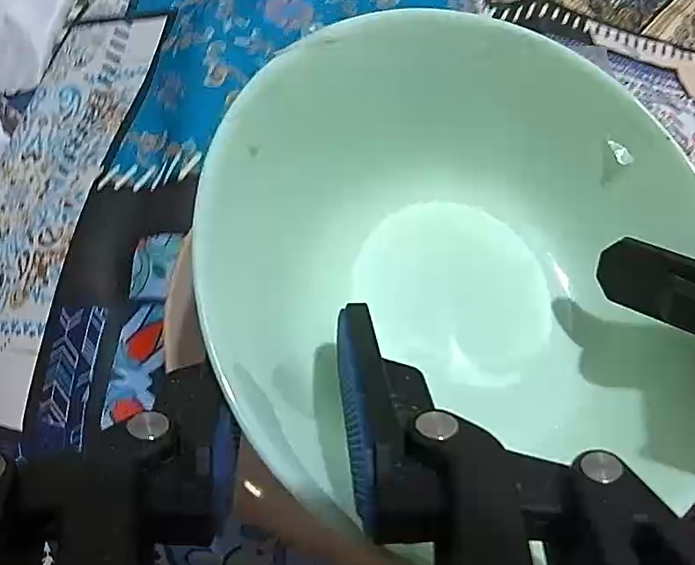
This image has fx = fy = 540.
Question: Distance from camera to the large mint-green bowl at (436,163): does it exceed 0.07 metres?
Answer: Yes

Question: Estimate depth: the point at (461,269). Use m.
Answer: I'd say 0.16 metres.

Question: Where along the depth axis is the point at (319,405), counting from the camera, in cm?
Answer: About 12 centimetres from the camera.

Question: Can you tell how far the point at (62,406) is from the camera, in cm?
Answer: Estimated at 20 centimetres.

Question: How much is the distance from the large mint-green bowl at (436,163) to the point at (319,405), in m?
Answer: My estimate is 0.08 metres.

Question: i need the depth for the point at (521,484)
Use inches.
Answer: It's 3 inches away.

